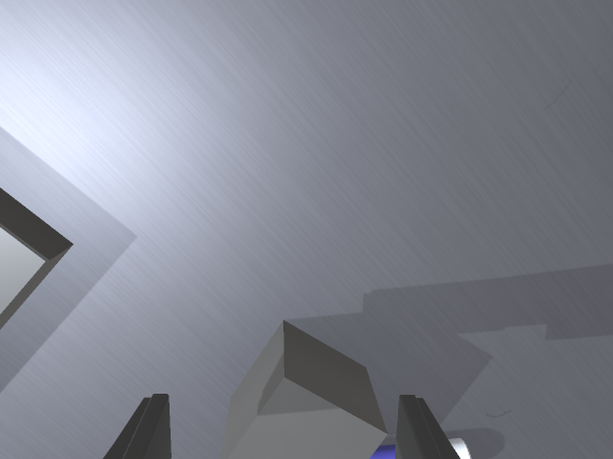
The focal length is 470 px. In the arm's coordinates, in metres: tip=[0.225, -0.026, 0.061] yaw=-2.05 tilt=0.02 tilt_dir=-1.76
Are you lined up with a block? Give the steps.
Block: pixel (302, 404)
Going straight down, the gripper lands at: (284, 392)
Error right in the picture ≈ 0.007 m
Error up in the picture ≈ -0.004 m
Picture right, in the arm's axes = (cos(yaw), sin(yaw)) = (cos(-2.05), sin(-2.05)) = (-0.461, -0.887)
Picture up, in the arm's axes = (-sin(yaw), cos(yaw)) = (0.887, -0.461)
Move = error right * picture right + error up * picture up = 0.007 * (-0.461, -0.887) + (-0.004) * (0.887, -0.461) = (-0.007, -0.004) m
Target = tip + move = (0.225, -0.026) + (-0.007, -0.004) = (0.218, -0.030) m
Length of the move = sqrt((-0.007)^2 + (-0.004)^2) = 0.008 m
Lined up (within 0.02 m)? 0.008 < 0.02, so yes
